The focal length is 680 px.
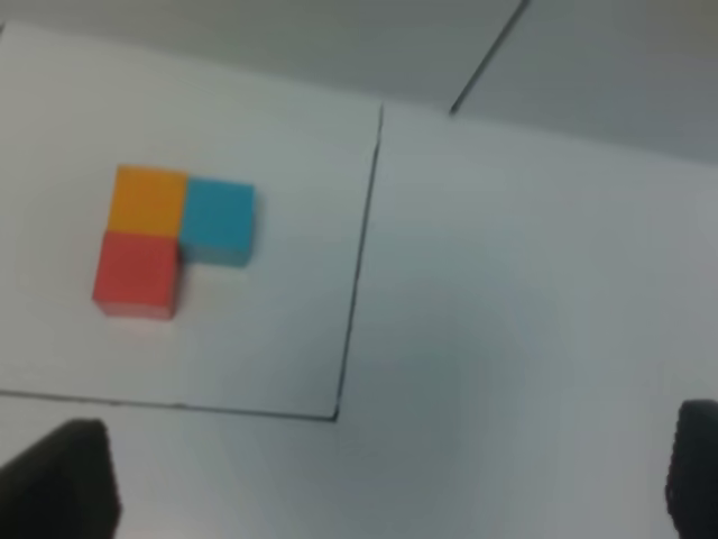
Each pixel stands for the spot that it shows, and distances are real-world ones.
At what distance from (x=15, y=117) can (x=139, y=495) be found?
0.251 meters

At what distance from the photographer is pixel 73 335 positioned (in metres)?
0.413

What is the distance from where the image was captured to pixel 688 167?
53.0cm

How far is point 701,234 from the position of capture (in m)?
0.511

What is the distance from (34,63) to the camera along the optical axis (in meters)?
0.455

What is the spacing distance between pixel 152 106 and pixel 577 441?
35.9cm

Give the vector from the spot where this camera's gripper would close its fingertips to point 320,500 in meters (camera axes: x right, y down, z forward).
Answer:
(-0.027, 0.108, 0.292)

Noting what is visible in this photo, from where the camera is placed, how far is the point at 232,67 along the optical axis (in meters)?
0.481

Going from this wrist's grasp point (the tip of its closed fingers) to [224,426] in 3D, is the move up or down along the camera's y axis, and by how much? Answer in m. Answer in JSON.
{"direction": "down", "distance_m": 0.064}

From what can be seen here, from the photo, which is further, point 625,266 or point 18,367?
point 625,266

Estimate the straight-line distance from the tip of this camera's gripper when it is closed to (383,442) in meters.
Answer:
0.318

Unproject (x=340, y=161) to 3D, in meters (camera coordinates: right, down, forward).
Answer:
(-0.015, -0.076, 0.476)

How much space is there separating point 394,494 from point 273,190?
0.211m

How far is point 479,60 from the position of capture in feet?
1.458

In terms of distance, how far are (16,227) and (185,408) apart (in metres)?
0.153

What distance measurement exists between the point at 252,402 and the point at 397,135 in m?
0.213

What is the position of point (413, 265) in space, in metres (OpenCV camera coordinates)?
(0.035, -0.003, 0.463)

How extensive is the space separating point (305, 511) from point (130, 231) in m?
0.194

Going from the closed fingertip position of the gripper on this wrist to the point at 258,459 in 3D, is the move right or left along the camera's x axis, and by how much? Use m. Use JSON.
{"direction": "left", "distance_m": 0.064}

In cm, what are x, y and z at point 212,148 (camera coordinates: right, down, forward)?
(-10.1, -8.2, 46.3)

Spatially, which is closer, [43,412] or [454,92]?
[43,412]

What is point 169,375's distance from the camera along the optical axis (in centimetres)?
41.7

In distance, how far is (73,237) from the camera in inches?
16.91

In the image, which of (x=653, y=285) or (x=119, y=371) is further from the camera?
(x=653, y=285)

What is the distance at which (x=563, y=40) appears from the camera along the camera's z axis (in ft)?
1.371
